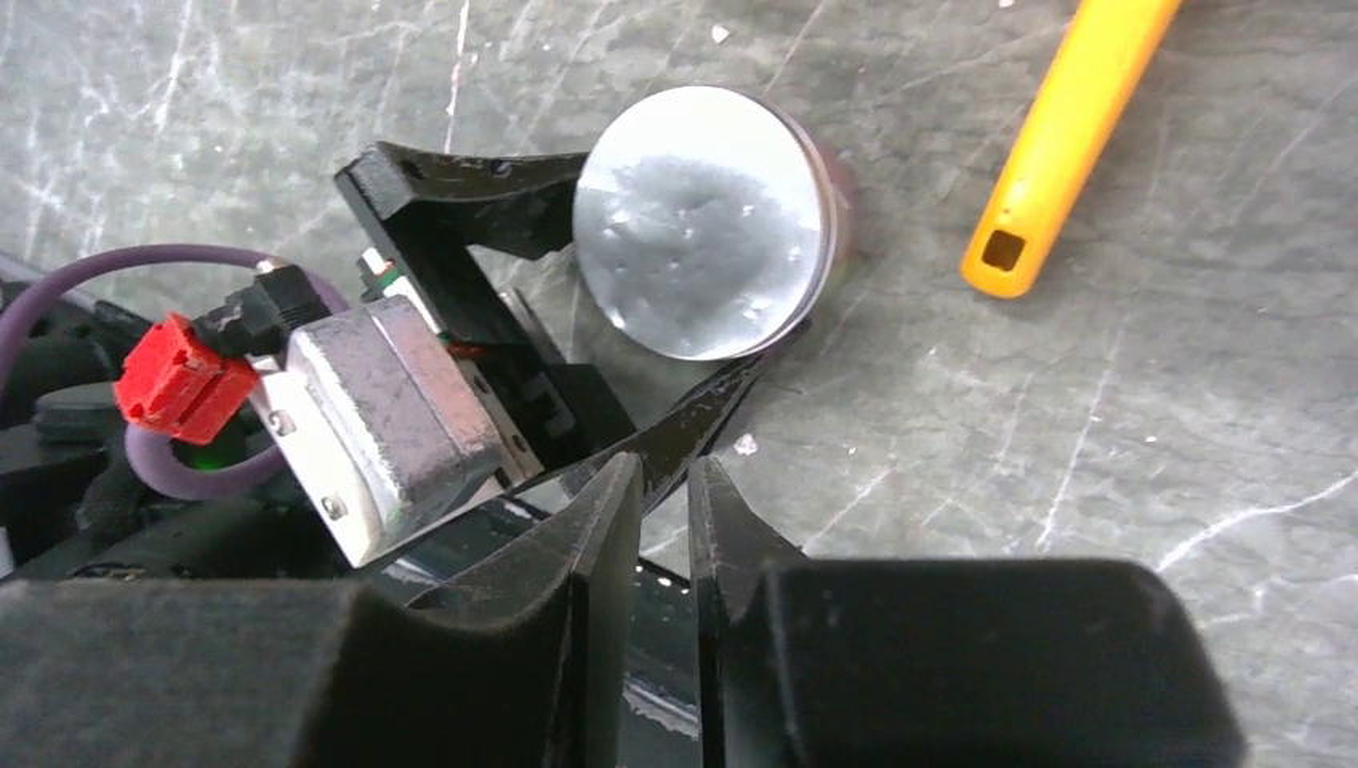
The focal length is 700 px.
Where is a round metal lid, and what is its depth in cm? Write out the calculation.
Position in the image: (700, 212)
Edge pixels: (673, 91), (726, 357)
Size in the image = sqrt((726 - 673)**2 + (357 - 91)**2) = 271 px
Physical size ~ 8.0 cm
Depth = focal length * physical size / size in the image = 700 * 8.0 / 271 = 20.7 cm
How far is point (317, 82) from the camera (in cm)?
33.4
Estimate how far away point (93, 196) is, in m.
0.417
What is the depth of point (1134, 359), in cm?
23.1
